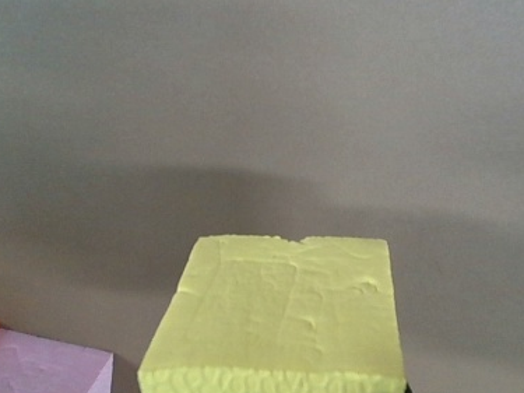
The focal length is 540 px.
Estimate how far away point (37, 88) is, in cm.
24.0
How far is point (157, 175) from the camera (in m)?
0.25
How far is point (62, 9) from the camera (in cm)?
22.8
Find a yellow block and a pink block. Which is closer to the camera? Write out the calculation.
Yellow block: pixel (271, 375), depth ≈ 11.0 cm
Pink block: pixel (39, 382), depth ≈ 26.0 cm
Comparison: 11.0 < 26.0
Answer: yellow block
